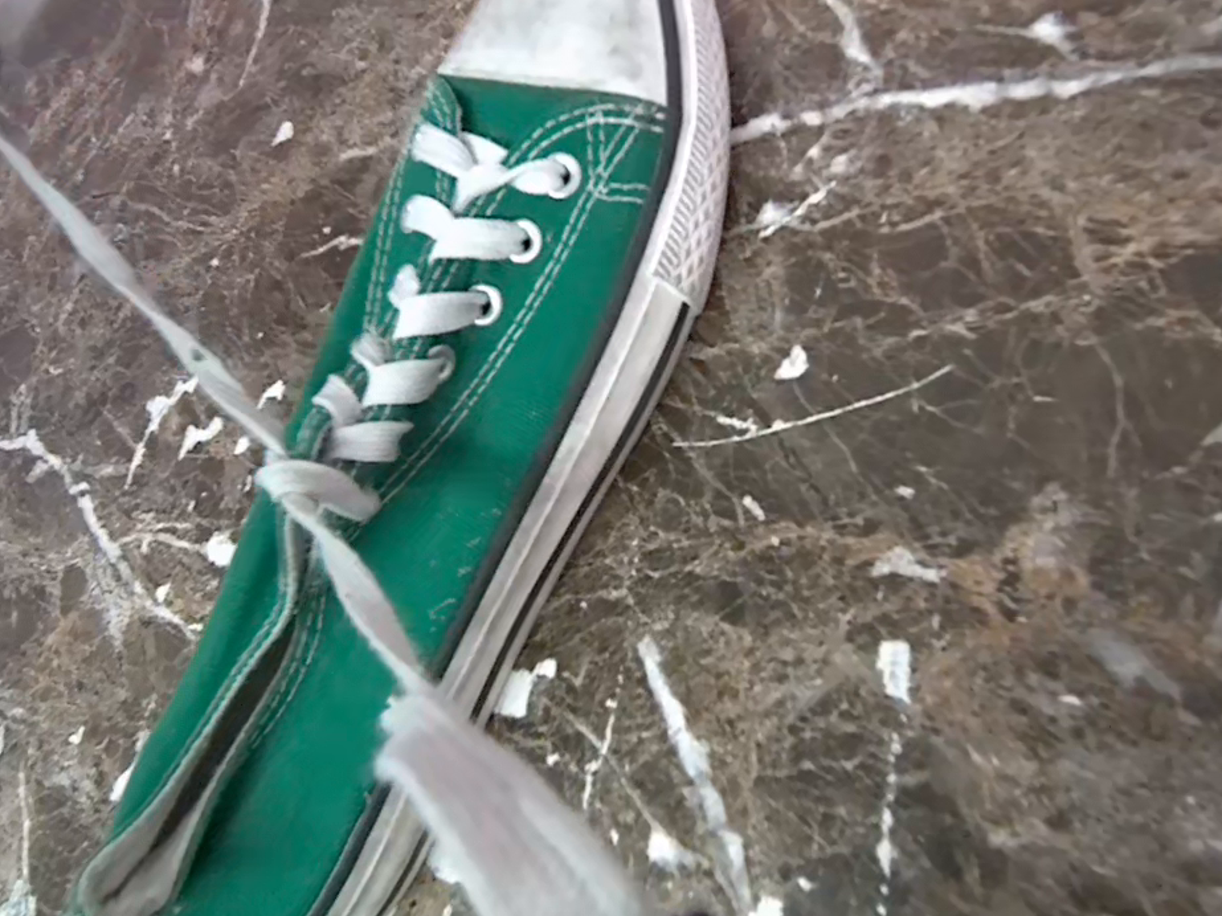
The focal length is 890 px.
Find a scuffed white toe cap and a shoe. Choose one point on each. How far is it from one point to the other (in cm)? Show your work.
Scuffed white toe cap: at (563, 21), depth: about 21.6 cm
Shoe: at (536, 260), depth: about 21.2 cm
Offset across the image: about 5.5 cm
Depth offset = 21.6 - 21.2 = 0.4 cm
Straight-line distance = sqrt(offset across the image^2 + depth offset^2) = sqrt(5.5^2 + 0.4^2) = 5.5 cm
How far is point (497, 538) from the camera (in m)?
0.200
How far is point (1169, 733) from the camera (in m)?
0.155
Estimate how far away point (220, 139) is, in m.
0.352
